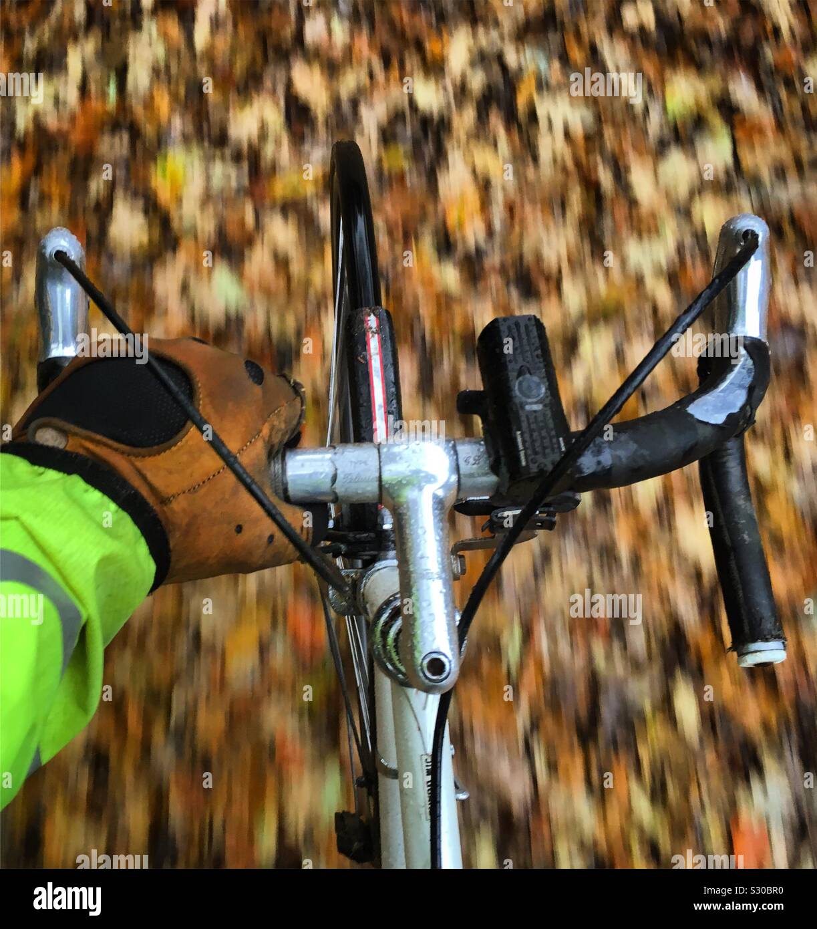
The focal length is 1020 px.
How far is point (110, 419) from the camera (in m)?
0.589
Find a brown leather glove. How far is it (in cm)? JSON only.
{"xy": [174, 454], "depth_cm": 59.7}
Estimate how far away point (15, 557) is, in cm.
51.6
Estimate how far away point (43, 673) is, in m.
0.515
